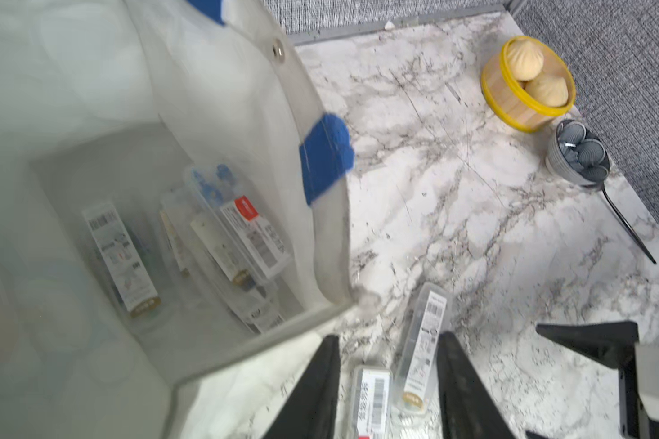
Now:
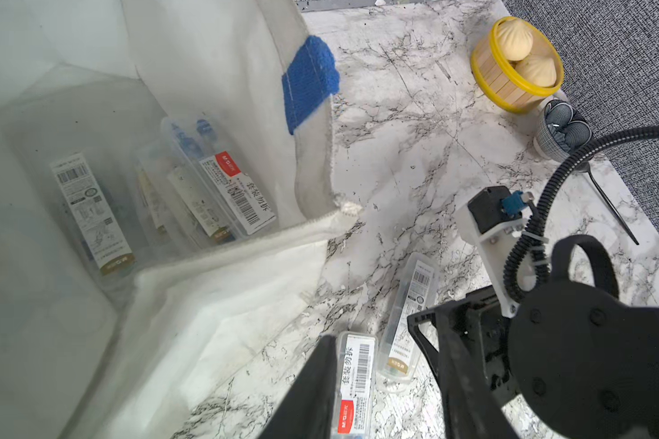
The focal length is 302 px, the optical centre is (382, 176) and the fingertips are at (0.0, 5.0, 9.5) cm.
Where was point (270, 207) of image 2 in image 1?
[287, 250]
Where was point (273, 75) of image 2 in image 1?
[291, 143]
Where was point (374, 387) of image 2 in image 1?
[389, 422]
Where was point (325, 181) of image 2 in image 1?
[345, 269]
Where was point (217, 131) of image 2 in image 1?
[236, 175]
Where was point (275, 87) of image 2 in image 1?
[293, 154]
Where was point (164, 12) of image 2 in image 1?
[187, 74]
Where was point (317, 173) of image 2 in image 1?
[335, 258]
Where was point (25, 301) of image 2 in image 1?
[66, 355]
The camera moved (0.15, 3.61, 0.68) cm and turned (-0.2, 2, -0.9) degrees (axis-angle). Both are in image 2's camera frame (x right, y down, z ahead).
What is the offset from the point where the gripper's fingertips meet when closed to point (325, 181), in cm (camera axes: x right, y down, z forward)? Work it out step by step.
In image 1: (345, 269)
Lens distortion: small
With the camera's turn undone = (345, 269) rotated by (0.2, -2, 0.9) degrees = (333, 268)
Shift in y = 268 - 181 = 87 px
Pixels from centre = 268 - 176 = 92 px
Depth = (focal length × move down - pixels from centre × move ahead) / shift = (302 × 3.61 - 92 × 0.68) / 87 = (1090.22 - 62.56) / 87 = 1027.66 / 87 = 11.8 cm
Right of the camera = (x - centre x) × depth / focal length = (325 - 382) × 11.8 / 302 = -2.2 cm
Down from the camera = (y - centre y) × depth / focal length = (181 - 176) × 11.8 / 302 = 0.2 cm
From the fingertips = (right, down, depth) - fingertips = (-2.2, 0.2, 11.8) - (0.0, 5.0, 9.5) = (-2.2, -4.8, 2.3) cm
Between the fingers? no
